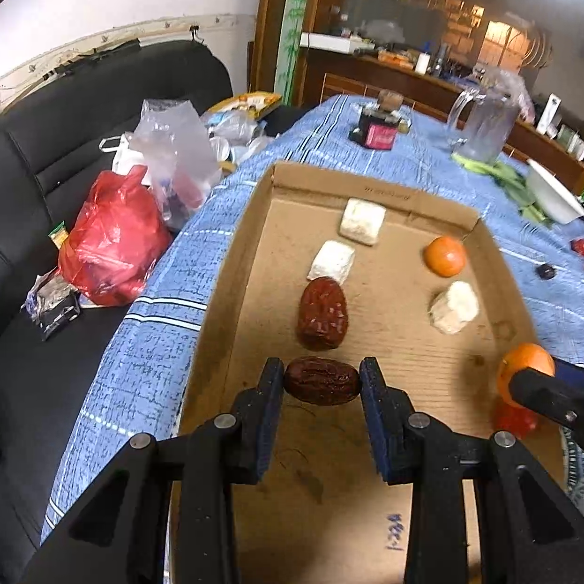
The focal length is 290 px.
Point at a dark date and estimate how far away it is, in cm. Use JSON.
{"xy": [322, 381], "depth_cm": 11.0}
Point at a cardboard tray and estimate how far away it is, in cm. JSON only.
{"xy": [317, 521], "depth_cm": 10.6}
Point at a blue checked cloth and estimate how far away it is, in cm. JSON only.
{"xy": [137, 390], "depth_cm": 12.6}
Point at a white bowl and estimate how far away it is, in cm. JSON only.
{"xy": [553, 198], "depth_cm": 33.8}
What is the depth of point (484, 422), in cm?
15.1
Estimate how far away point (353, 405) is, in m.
0.147
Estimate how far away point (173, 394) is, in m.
0.129
